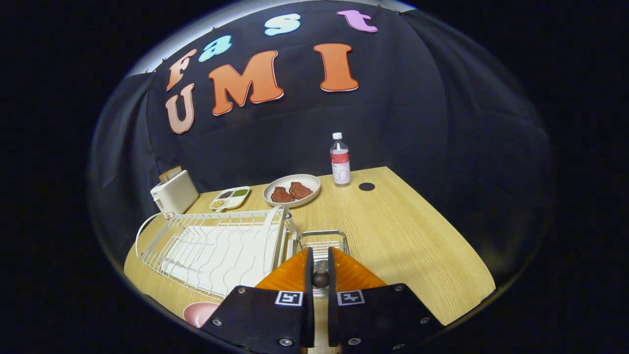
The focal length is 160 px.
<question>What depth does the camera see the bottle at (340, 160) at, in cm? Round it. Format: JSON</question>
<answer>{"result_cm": 46}</answer>
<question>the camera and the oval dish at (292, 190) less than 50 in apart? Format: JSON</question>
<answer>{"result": true}</answer>
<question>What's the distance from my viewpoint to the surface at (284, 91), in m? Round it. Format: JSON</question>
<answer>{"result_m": 0.51}</answer>
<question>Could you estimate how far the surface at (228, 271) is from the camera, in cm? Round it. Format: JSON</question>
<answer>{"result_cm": 22}</answer>
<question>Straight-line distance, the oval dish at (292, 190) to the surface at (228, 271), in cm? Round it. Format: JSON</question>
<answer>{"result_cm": 34}</answer>
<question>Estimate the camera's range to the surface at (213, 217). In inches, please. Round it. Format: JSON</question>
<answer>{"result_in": 13}</answer>
